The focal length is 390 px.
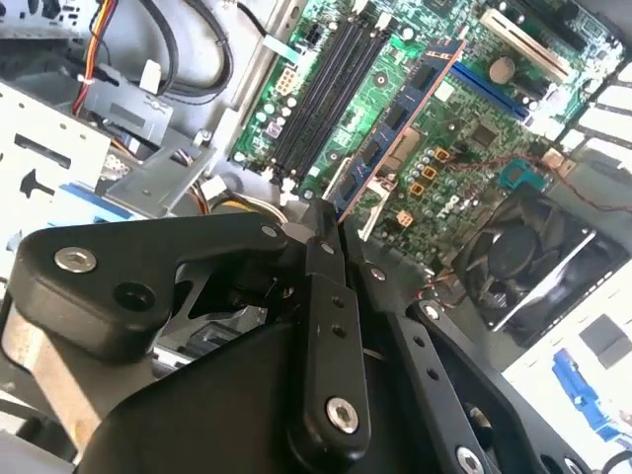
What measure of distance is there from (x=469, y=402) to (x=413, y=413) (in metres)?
0.030

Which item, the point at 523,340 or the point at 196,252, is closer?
the point at 196,252

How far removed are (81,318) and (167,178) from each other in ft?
0.741

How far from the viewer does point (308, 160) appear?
34.7 cm

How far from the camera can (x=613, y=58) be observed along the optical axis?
31.3cm

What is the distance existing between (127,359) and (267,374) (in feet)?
0.080

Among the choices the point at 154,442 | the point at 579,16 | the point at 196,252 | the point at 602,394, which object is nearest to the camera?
the point at 154,442

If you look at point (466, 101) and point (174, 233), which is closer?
point (174, 233)

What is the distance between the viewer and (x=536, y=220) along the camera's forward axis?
0.907 ft

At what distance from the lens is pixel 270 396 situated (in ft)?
0.225

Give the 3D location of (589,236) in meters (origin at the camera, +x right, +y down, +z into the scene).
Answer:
(0.164, 0.000, 0.231)

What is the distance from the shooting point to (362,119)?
0.336 metres

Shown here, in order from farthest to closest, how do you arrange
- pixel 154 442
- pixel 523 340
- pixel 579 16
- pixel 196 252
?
pixel 579 16, pixel 523 340, pixel 196 252, pixel 154 442

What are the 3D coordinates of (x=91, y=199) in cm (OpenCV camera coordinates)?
(-12.0, -2.0, 20.8)

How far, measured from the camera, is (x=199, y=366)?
2.67 inches

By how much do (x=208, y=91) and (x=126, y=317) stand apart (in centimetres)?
30.4

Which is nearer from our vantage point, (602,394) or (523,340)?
(523,340)

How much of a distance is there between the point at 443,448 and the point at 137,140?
0.347 m

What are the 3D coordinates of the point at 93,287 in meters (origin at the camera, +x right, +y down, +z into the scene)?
(-0.038, 0.009, 0.066)

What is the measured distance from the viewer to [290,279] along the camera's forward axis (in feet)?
0.346

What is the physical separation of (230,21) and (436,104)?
0.184 meters

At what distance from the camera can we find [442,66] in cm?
13.7

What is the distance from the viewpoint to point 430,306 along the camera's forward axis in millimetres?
116
